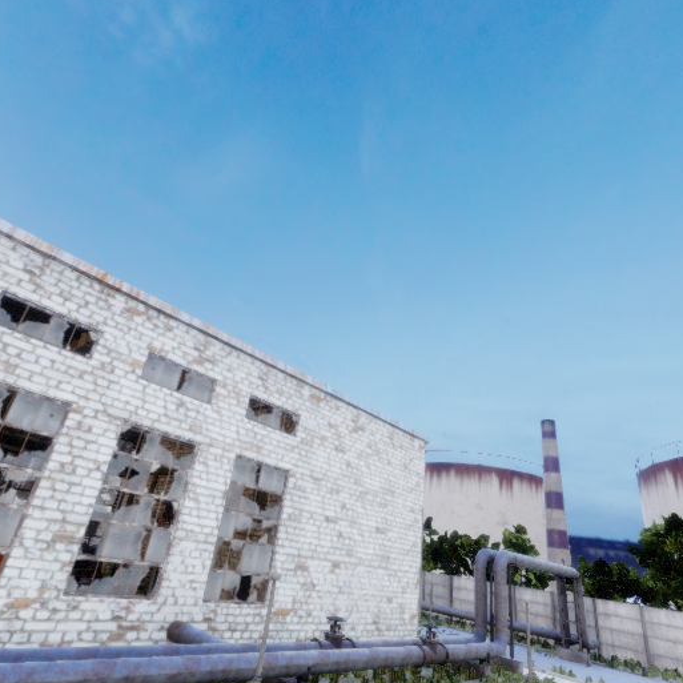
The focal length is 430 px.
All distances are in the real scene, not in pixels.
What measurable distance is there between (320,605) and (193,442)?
359 inches

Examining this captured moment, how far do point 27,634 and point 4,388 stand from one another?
21.6 ft

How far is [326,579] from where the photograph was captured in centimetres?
1842

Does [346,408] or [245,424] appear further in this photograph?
[346,408]

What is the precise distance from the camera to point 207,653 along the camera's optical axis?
35.1 ft

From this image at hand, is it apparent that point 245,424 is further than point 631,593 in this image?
No

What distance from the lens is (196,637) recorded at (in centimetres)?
1222

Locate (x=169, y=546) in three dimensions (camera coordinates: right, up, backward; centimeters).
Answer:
(-583, -698, -1400)

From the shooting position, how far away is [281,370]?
19074mm

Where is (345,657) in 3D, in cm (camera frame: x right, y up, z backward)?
(10, -969, -1271)

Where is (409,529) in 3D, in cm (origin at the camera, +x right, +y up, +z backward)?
(373, -1054, -2349)

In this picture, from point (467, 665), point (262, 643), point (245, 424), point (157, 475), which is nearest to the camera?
point (262, 643)

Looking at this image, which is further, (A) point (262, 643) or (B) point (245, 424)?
(B) point (245, 424)

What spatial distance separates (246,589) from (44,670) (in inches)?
502

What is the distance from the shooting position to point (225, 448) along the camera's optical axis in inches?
640

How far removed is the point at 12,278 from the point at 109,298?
2.71 metres

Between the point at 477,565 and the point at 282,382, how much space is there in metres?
14.1

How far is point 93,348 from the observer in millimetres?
13670

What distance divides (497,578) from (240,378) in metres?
16.2

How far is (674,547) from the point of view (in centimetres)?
3037

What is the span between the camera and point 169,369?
2200 centimetres

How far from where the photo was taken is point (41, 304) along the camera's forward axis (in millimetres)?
12775

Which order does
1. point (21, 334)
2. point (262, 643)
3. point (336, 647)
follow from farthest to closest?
point (336, 647) > point (21, 334) > point (262, 643)
